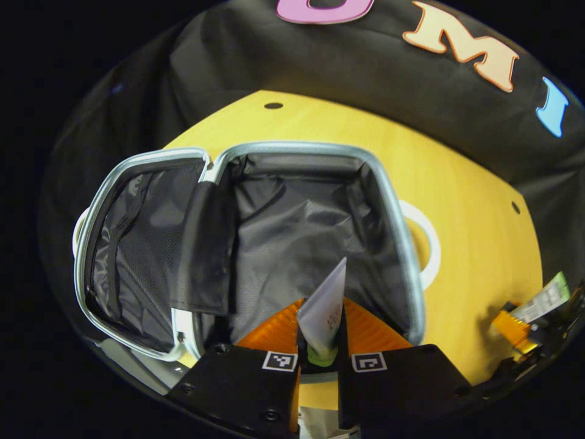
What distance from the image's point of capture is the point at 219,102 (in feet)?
1.976

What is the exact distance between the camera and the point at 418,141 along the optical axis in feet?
1.329

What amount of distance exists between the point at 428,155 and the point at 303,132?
31.4 cm

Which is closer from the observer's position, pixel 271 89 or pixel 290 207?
pixel 290 207

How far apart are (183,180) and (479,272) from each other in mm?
525

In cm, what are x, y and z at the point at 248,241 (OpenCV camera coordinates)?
(-5.6, 3.0, 24.2)

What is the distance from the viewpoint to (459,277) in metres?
0.216

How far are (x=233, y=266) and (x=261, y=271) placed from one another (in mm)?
36

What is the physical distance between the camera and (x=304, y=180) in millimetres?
286

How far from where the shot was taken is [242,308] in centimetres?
19.8

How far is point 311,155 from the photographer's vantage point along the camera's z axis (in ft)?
0.825

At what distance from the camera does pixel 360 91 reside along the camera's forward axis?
40.3 centimetres

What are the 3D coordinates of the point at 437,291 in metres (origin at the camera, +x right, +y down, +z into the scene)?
(0.207, 0.122, 0.210)

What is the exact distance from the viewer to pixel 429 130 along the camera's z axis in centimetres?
40.2

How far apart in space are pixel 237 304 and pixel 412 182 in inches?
14.68

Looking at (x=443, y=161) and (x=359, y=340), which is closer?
(x=359, y=340)

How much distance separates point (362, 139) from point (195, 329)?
46.7 centimetres

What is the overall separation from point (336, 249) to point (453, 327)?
0.788 feet

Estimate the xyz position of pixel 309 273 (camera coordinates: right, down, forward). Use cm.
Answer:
(1.9, 7.2, 21.9)

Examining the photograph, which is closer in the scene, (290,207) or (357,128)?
(290,207)

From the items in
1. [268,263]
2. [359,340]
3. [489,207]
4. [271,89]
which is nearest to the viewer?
[359,340]

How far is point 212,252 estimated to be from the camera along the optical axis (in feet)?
0.639

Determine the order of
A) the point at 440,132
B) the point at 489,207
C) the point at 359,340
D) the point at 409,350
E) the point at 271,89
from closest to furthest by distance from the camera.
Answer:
1. the point at 409,350
2. the point at 359,340
3. the point at 489,207
4. the point at 440,132
5. the point at 271,89
